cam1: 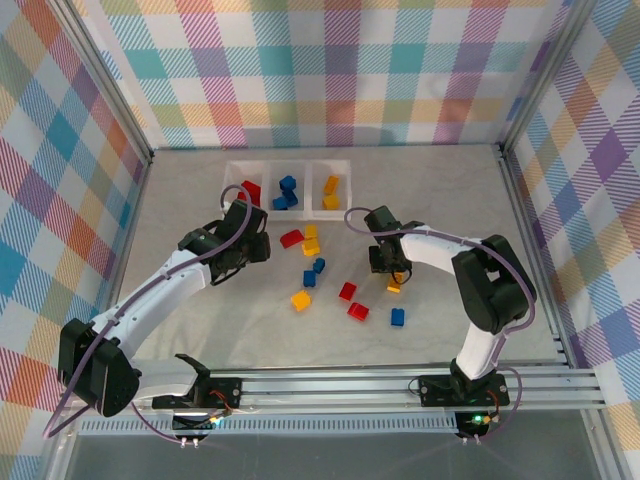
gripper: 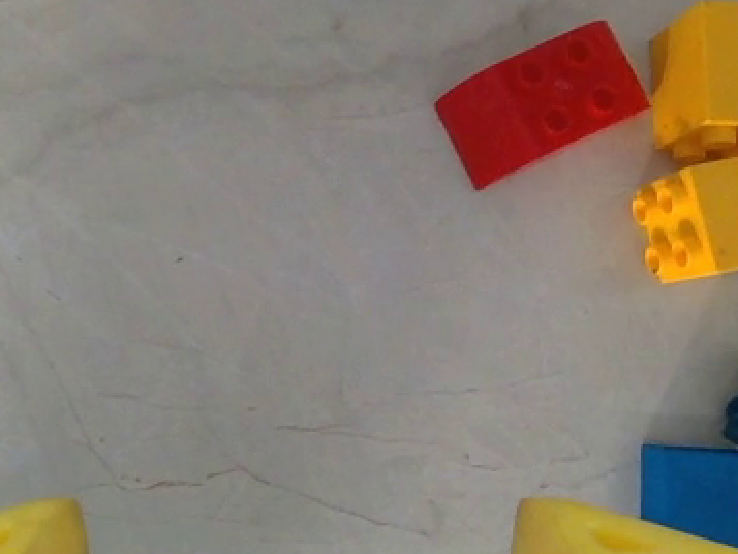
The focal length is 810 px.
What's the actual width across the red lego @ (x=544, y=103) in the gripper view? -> 3.1 cm.
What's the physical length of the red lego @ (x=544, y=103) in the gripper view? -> 5.9 cm.
